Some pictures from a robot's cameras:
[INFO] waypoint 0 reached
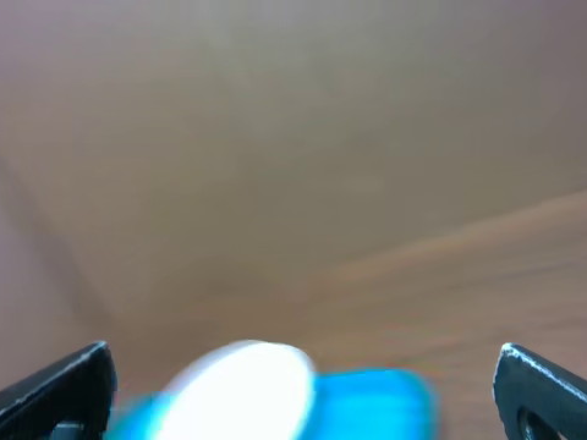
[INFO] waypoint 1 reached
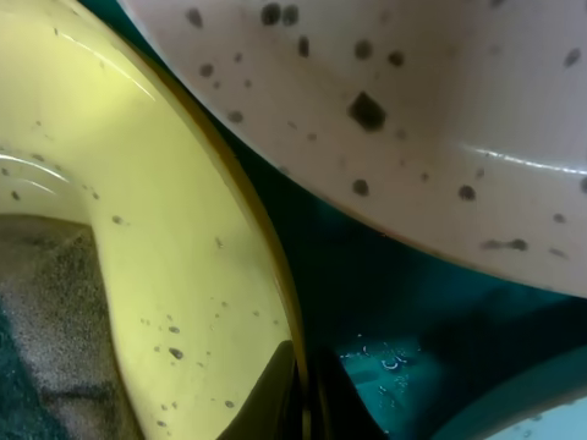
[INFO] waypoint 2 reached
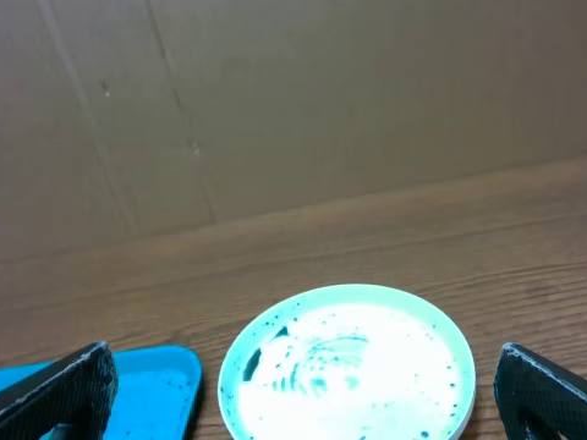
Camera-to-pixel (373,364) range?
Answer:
0.309m or so.
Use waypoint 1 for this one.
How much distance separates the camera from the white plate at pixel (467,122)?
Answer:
The depth is 0.074m.
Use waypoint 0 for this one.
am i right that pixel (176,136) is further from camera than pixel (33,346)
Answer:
no
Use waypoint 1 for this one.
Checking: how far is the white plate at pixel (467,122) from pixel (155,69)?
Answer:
0.065m or so.
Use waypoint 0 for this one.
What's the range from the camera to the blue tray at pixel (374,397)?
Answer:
Roughly 0.378m from the viewpoint.
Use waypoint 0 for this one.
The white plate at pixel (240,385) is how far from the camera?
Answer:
The depth is 0.477m.
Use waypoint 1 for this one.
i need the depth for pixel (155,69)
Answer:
0.086m.
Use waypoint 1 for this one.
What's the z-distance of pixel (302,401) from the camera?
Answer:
I'd estimate 0.079m.
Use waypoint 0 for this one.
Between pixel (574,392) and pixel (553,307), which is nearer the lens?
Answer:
Pixel (574,392) is closer.
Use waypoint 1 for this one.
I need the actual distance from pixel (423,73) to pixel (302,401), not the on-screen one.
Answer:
Around 0.067m, point to point.
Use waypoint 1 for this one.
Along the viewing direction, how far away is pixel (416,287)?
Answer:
Somewhere near 0.092m.
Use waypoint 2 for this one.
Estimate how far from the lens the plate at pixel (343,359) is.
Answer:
Looks like 0.320m.
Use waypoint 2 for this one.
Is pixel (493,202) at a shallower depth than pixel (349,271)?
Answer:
no
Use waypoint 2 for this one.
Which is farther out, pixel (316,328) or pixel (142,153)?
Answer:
Pixel (142,153) is more distant.
